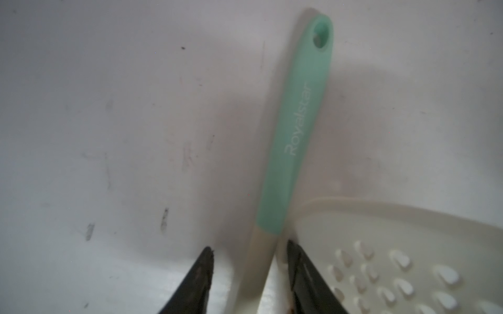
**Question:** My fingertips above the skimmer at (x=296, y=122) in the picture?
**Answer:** No.

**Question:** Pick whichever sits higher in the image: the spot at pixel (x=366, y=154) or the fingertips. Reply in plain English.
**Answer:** The spot at pixel (x=366, y=154) is higher in the image.

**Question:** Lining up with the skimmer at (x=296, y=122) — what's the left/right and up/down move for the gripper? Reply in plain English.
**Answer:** The gripper is lined up with the skimmer at (x=296, y=122) once it moves 0.023 metres right and 0.062 metres up.

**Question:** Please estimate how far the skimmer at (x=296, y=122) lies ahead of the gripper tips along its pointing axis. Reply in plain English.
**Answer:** The forward distance from the fingertips along the gripper's axis to the skimmer at (x=296, y=122) is 0.021 metres.

